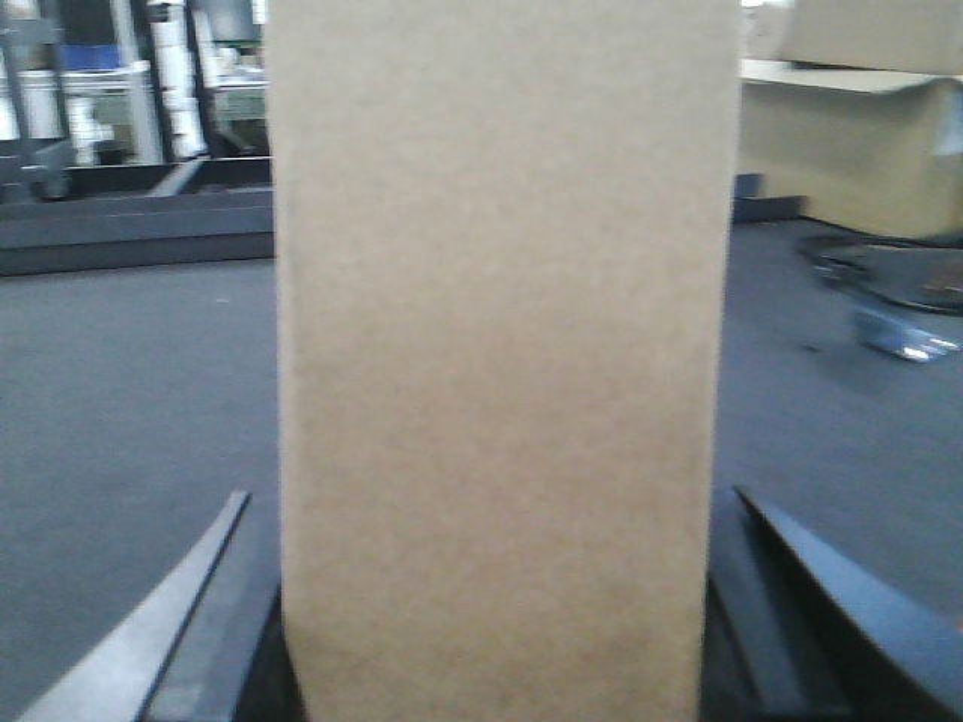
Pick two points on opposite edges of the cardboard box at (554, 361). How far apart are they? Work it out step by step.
Physical size: about 5.1 cm
Endpoints: (279, 361), (716, 361)
Apparent size = 716 - 279 = 437 px
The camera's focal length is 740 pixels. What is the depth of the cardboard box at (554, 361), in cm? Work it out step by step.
Depth = focal length * physical size / apparent size = 740 * 5.1 / 437 = 8.6 cm
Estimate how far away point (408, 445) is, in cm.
8.6
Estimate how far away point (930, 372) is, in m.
0.76
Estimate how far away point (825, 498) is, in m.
0.56
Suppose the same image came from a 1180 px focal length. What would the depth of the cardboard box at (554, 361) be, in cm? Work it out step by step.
Depth = focal length * physical size / apparent size = 1180 * 5.1 / 437 = 13.8 cm
